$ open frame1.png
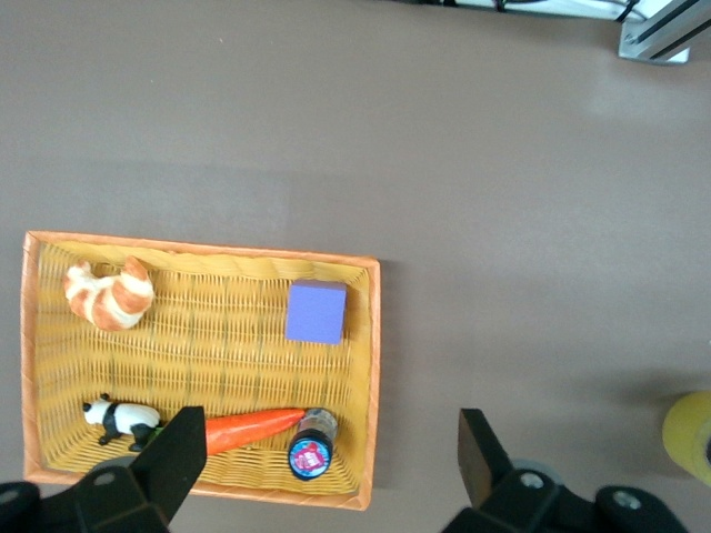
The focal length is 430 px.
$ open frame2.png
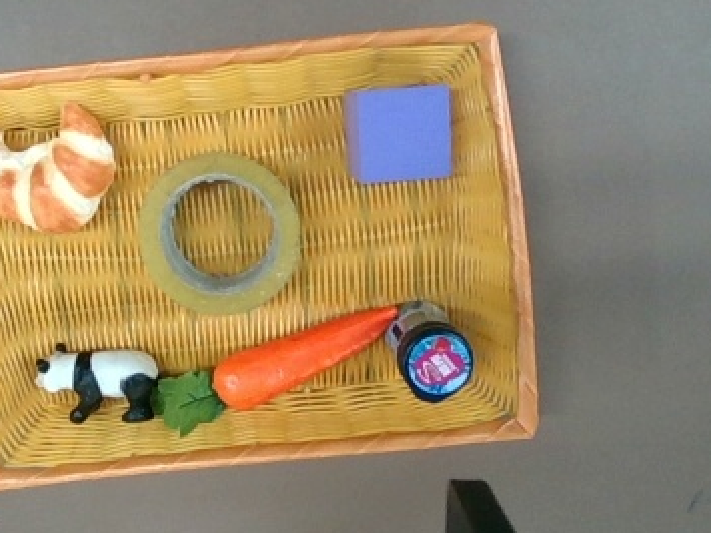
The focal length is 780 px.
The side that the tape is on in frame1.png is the right.
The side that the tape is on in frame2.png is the left.
